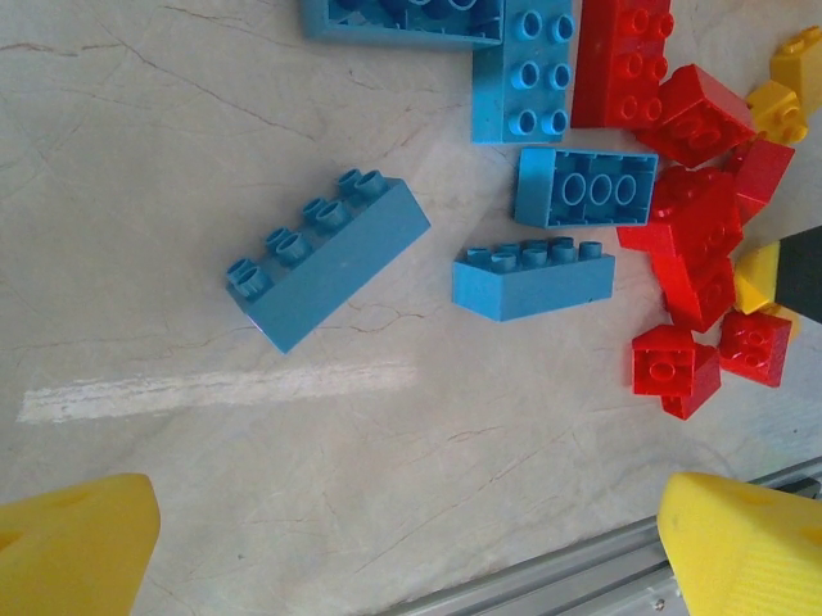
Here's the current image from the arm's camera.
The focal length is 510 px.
Holding the camera still, in which sideways direction must the red lego seen at (623, 32) be moved to be centred in the image? Left.
Toward which side of the frame must the blue brick seen at (569, 186) be moved to get to the blue lego seen at (315, 266)? Say left or right. Left.
Based on this camera view, which vertical direction (up or down) moves the gripper toward the blue lego seen at (315, 266)? Up.
